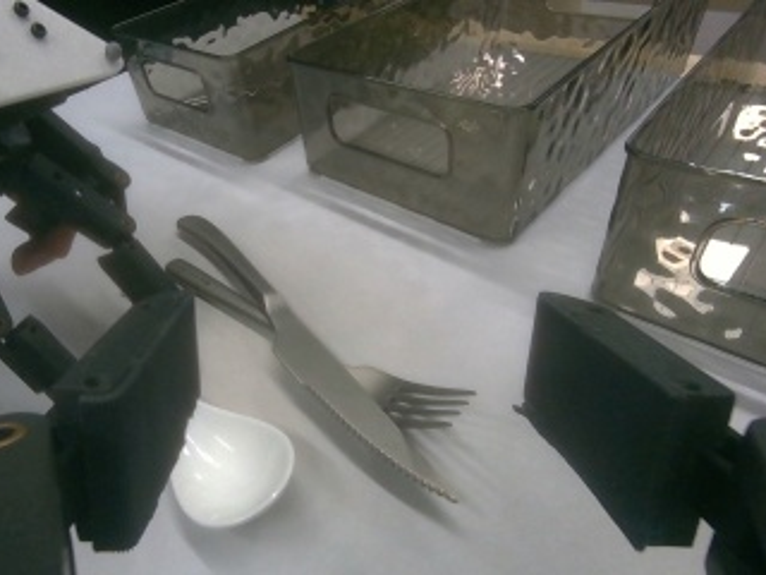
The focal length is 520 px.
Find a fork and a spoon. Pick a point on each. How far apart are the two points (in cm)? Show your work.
Fork: pixel (420, 403), depth ≈ 21.1 cm
Spoon: pixel (235, 461), depth ≈ 20.5 cm
Offset across the image ≈ 7.7 cm
Depth offset = 21.1 - 20.5 = 0.6 cm
Distance = sqrt(offset across the image^2 + depth offset^2) = sqrt(7.7^2 + 0.6^2) = 7.7 cm
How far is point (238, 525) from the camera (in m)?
0.186
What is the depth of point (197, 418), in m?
0.219
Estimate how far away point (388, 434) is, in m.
0.202
